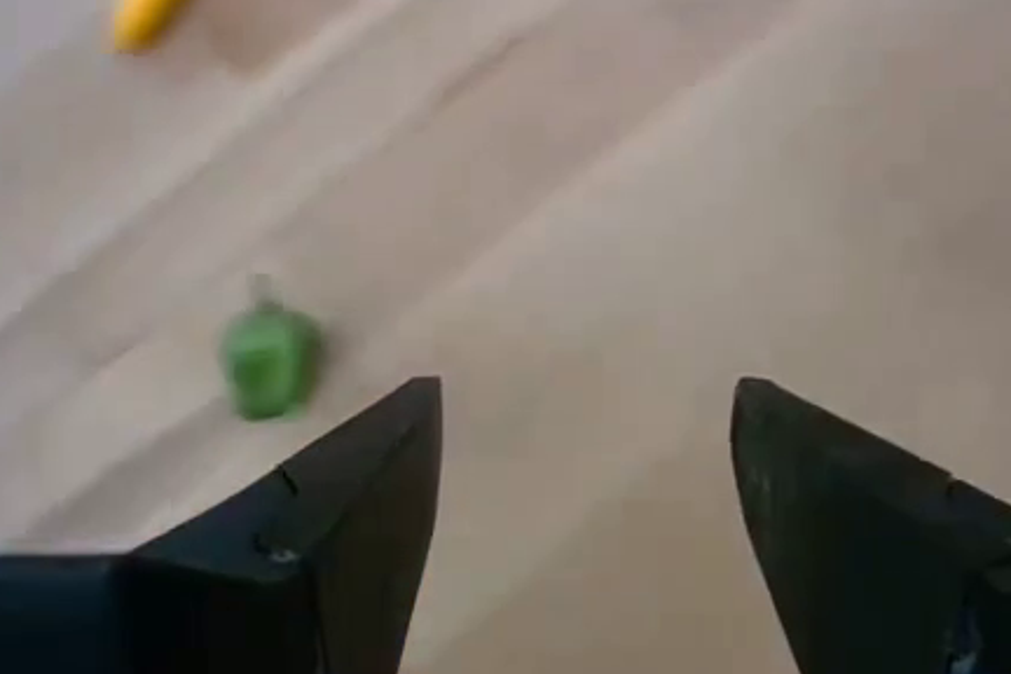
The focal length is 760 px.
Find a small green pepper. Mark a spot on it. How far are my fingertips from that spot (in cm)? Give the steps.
Where the fingertips would meet: at (585, 424), depth ≈ 11.0 cm
Small green pepper: at (270, 340), depth ≈ 22.6 cm
Forward = object depth − fingertip depth = 22.6 − 11.0 = 11.6 cm
Right of the fingertips ≈ -8.3 cm
Down from the fingertips ≈ -0.4 cm
Total distance = √(forward² + right² + down²) = √(11.6² + (-8.3)² + (-0.4)²) = 14.3 cm
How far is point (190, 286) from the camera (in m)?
0.25
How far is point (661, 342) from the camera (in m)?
0.26
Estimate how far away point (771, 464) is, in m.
0.09
